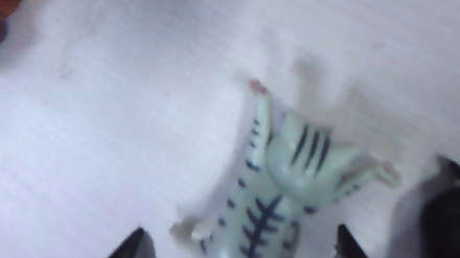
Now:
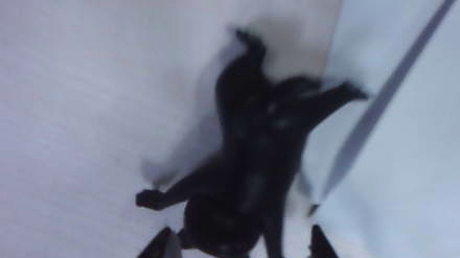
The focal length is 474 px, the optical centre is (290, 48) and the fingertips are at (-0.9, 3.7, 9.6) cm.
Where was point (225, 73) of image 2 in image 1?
[433, 203]
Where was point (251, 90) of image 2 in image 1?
[457, 225]
